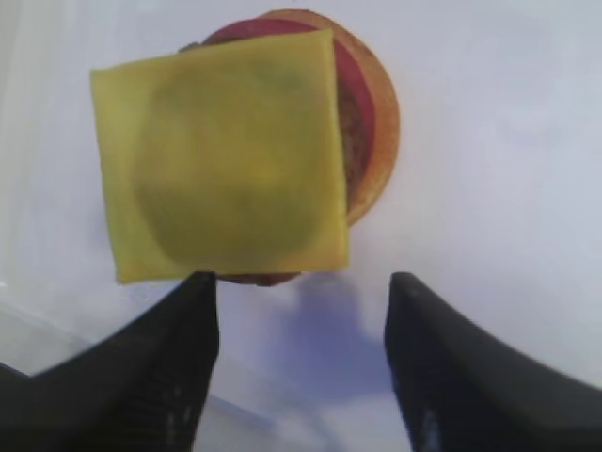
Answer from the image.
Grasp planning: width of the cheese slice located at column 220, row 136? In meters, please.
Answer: Approx. 0.089 m
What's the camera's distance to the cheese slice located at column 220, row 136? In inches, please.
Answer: Approx. 6.5 in
